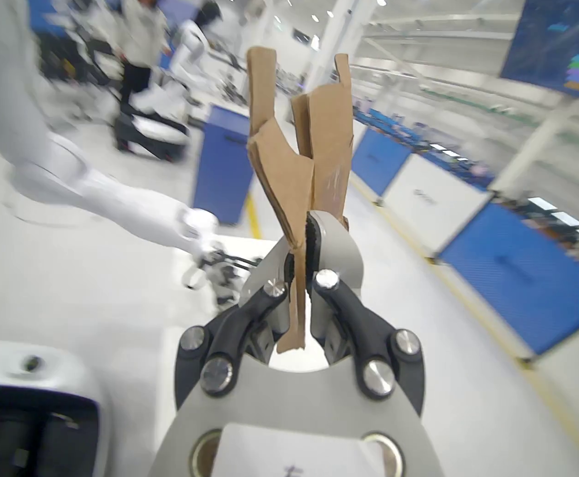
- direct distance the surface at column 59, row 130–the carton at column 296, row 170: 358.6 centimetres
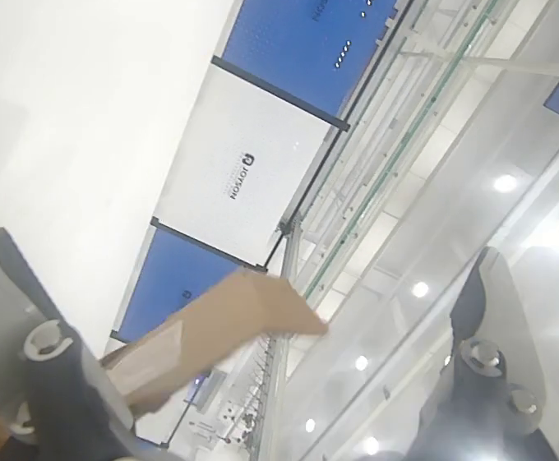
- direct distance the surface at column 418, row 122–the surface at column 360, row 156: 86.8 centimetres
